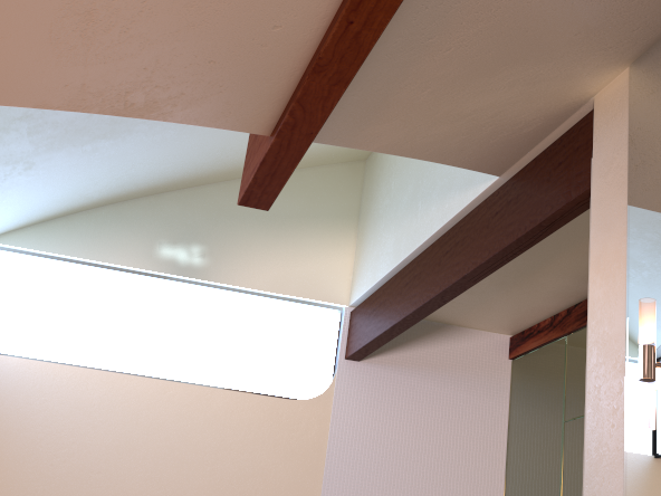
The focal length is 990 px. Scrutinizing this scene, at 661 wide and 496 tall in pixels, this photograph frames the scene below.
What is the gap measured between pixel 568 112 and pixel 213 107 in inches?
55.6

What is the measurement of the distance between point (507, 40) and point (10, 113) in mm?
2270

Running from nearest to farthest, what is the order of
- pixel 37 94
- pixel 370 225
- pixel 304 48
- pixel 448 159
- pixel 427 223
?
pixel 37 94
pixel 304 48
pixel 448 159
pixel 427 223
pixel 370 225

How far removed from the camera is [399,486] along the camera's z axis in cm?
544

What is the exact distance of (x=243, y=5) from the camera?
2.01 metres

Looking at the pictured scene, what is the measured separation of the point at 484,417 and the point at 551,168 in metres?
2.58

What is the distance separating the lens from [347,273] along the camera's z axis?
19.1 ft

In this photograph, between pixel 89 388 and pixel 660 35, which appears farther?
pixel 89 388

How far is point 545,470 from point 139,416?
85.2 inches

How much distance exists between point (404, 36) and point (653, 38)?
0.92 m

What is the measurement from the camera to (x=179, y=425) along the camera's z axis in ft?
17.2

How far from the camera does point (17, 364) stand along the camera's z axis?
201 inches

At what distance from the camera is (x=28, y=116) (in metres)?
4.14

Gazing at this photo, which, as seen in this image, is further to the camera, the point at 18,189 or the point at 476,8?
the point at 18,189

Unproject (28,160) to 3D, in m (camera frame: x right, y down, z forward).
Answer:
(-1.38, -0.40, 4.56)

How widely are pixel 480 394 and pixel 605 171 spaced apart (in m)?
2.94

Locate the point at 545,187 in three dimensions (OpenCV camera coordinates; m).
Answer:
(0.76, -0.21, 3.48)

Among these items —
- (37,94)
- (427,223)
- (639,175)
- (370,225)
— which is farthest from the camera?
(370,225)

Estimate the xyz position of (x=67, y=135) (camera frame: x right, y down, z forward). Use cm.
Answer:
(-118, -50, 448)

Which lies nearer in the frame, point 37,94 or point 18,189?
point 37,94

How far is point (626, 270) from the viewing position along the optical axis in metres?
2.74

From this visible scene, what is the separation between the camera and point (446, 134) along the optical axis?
10.5ft

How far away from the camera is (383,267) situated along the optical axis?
5.21 meters
